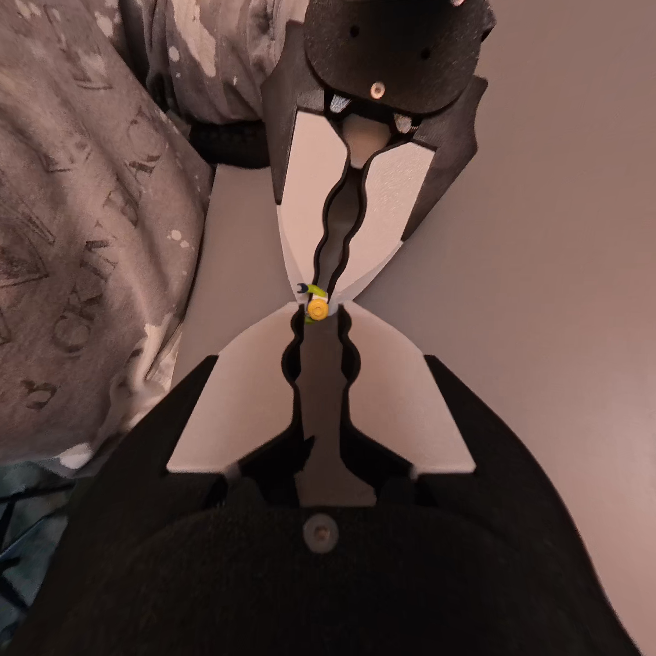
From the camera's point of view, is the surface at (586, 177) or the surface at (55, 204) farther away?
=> surface at (55, 204)
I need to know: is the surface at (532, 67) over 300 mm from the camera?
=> nope
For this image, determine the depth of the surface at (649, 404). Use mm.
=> 143
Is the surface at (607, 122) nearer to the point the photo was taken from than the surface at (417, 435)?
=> nope
